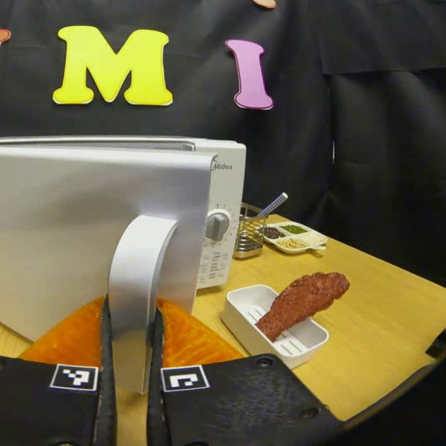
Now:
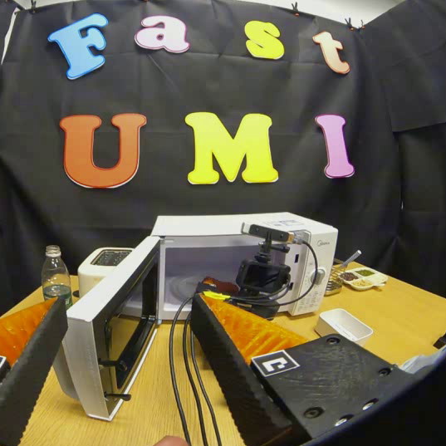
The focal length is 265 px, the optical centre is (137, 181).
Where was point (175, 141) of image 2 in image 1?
[42, 56]
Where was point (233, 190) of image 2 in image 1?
[112, 112]
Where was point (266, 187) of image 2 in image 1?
[156, 111]
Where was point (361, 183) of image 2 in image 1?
[283, 124]
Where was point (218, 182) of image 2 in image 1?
[93, 102]
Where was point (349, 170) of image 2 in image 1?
[266, 103]
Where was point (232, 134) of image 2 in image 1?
[116, 49]
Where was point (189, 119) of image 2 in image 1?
[63, 32]
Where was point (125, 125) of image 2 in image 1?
out of view
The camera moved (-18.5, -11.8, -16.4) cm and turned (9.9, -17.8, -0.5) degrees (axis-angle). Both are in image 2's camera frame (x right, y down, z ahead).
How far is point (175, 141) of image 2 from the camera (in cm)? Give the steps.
Match in image 1: (42, 56)
Lens distortion: too large to triangulate
Estimated depth ≈ 91.3 cm
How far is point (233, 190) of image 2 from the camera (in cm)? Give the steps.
Match in image 1: (112, 112)
Lens distortion: too large to triangulate
Estimated depth ≈ 88.8 cm
